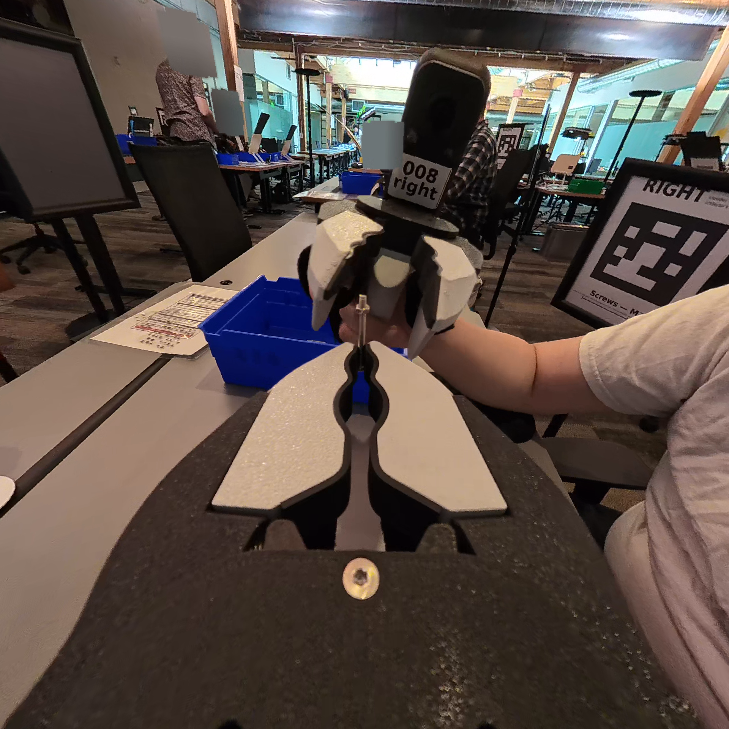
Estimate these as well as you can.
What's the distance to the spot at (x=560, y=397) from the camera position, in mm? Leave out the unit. 375
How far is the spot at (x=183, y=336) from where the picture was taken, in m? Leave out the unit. 0.567
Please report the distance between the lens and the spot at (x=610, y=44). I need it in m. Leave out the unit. 4.186
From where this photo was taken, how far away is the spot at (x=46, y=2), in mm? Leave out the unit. 4740
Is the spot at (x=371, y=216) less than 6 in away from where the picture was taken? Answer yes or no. No
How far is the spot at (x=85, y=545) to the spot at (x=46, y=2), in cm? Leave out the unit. 866.4
